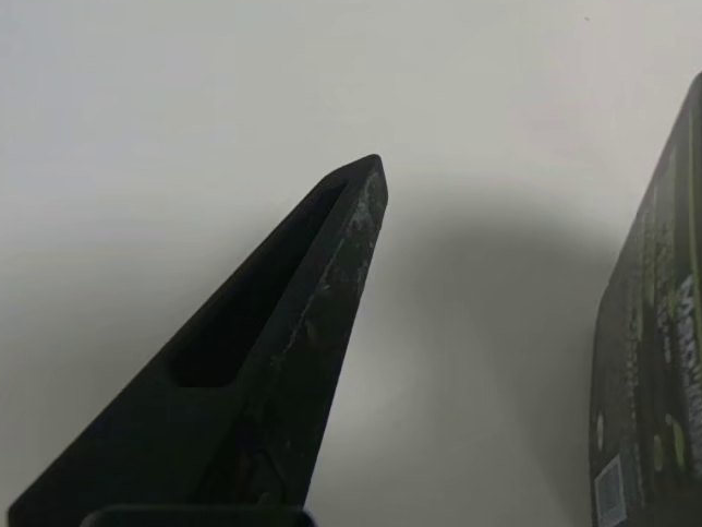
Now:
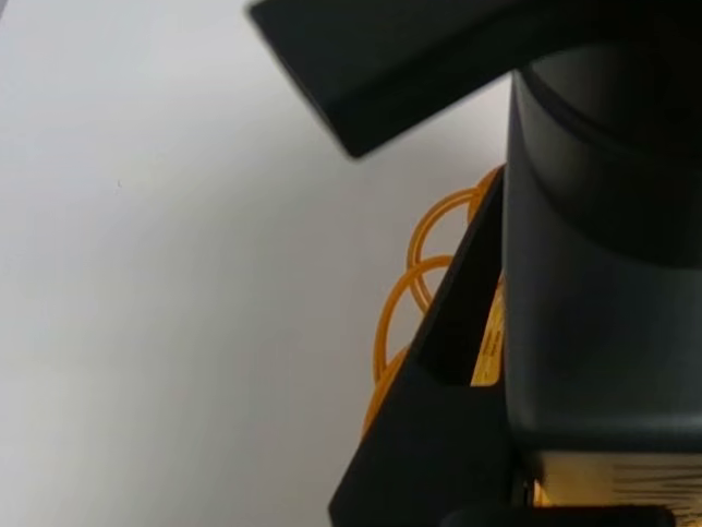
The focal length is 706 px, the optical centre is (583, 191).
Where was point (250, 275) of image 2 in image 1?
out of view
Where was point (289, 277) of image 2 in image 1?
out of view
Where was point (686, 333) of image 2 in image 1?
moved
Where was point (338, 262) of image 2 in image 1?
out of view
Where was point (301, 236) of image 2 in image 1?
out of view
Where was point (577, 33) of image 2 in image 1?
on the gripper
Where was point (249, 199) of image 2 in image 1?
out of view
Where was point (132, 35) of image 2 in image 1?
out of view
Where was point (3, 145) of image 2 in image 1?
out of view
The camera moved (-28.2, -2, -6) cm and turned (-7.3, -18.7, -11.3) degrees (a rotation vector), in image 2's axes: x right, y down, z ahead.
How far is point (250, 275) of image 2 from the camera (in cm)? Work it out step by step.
Same point in image 1: out of view, so can't triangulate
Estimated depth ≈ 27.8 cm
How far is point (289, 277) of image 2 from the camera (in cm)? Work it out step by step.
Same point in image 1: out of view, so can't triangulate
Estimated depth ≈ 27.7 cm
